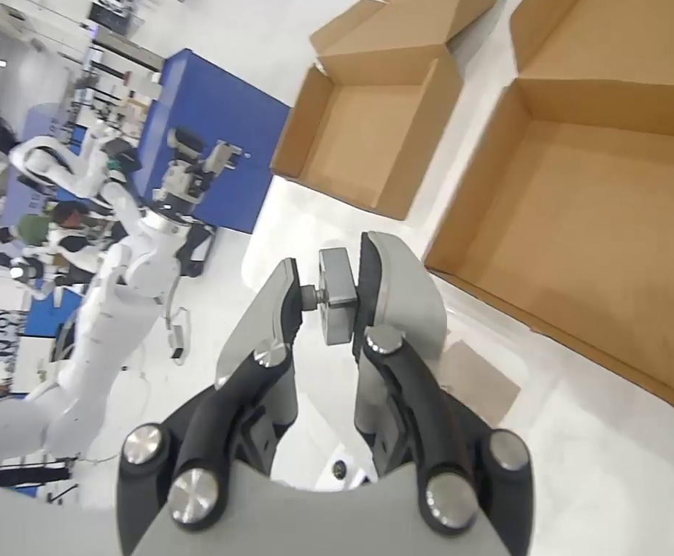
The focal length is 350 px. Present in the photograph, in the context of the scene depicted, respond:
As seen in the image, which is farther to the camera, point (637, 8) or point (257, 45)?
point (257, 45)

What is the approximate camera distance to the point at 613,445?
31.3 centimetres

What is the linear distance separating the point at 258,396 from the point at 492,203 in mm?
406

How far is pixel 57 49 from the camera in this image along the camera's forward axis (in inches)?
186.65

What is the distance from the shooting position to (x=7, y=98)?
4583 mm

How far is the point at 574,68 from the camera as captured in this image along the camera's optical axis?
0.316m

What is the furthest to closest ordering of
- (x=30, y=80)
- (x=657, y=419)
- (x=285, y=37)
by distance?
(x=30, y=80), (x=285, y=37), (x=657, y=419)

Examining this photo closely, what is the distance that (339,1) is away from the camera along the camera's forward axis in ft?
6.856

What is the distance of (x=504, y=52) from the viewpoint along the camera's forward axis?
17.36 inches

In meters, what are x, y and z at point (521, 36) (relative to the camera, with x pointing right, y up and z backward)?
(0.186, 0.239, -0.333)

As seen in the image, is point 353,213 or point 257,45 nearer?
point 353,213

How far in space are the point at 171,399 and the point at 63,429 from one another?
7.682 ft

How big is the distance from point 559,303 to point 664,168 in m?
0.150

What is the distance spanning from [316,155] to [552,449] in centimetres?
58.3

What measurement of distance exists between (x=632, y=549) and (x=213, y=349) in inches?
92.43

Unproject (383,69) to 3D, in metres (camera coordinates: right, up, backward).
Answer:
(0.082, 0.337, -0.547)

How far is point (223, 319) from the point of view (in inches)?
92.58

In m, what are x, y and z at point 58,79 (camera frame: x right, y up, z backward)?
(-4.328, 3.105, -4.882)

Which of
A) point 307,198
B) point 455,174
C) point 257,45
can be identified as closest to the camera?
point 455,174

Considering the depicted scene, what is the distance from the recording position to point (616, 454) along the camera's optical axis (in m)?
0.311

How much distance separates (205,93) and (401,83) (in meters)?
1.141

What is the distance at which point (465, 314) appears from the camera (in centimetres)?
42.9

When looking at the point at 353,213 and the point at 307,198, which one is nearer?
the point at 353,213
